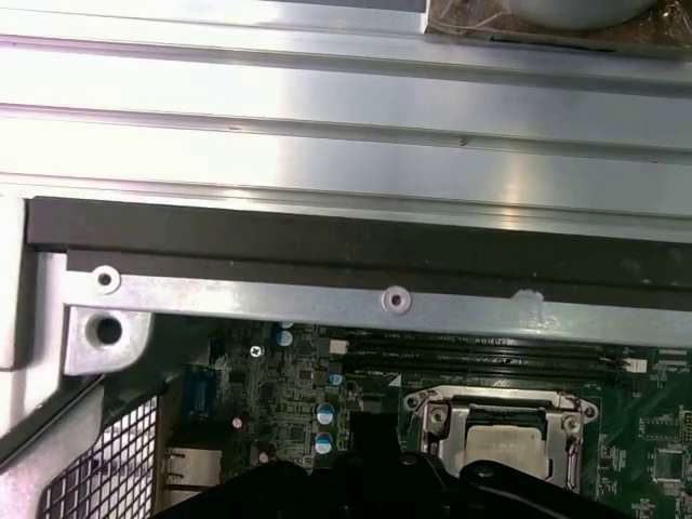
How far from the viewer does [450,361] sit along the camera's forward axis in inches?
8.73

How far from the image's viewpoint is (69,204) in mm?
72

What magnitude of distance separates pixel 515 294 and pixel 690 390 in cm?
22.5

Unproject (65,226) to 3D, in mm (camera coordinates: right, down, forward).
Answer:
(-47, -6, 72)

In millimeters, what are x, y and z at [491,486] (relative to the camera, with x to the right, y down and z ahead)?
(35, 52, 101)

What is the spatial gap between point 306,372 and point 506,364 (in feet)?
0.340

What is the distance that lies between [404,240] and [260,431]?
18.0cm

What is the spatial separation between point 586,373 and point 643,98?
0.167 meters

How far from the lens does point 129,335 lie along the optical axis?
0.075m

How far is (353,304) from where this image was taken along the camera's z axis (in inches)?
2.90

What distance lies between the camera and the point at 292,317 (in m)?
0.074

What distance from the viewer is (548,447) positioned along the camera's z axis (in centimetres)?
21.5

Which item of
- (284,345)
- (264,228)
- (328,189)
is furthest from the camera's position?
(328,189)

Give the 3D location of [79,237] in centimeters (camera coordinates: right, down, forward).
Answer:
(-4.5, -0.5, 7.2)

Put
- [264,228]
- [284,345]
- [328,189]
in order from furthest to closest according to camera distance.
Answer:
[328,189], [284,345], [264,228]

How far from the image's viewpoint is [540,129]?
9.98 inches

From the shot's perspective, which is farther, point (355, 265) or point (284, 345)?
point (284, 345)

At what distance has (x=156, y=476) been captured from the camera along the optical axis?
7.22 inches

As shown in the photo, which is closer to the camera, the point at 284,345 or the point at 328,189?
the point at 284,345

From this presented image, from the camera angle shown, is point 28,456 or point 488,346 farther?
point 488,346

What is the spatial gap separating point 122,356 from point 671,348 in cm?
9.7

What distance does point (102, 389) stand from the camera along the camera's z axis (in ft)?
0.288
